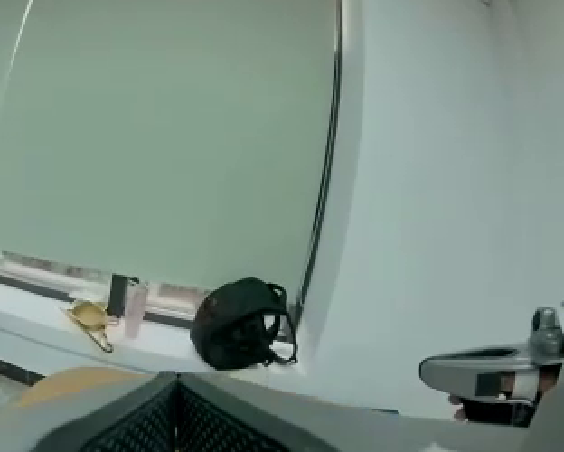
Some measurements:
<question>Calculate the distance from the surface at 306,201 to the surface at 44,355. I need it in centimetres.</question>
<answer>142.2 cm</answer>
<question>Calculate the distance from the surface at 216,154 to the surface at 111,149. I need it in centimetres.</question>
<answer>48.9 cm</answer>
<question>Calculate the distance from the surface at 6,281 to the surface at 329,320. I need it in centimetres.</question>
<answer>168.3 cm</answer>
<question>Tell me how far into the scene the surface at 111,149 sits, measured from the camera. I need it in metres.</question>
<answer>1.054 m</answer>
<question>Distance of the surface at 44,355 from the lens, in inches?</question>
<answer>32.0 in</answer>
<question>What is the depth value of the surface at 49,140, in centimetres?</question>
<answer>95.5 cm</answer>
